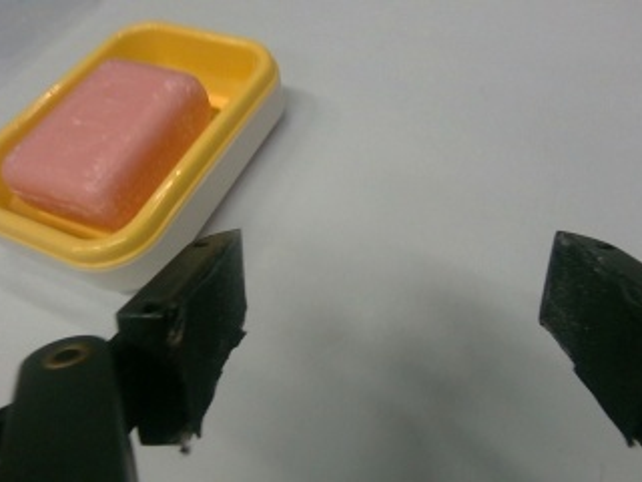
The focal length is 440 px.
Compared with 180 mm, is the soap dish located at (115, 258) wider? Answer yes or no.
No.

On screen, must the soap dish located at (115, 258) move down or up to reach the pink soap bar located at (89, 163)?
Up.

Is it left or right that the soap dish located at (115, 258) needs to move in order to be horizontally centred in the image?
Right.

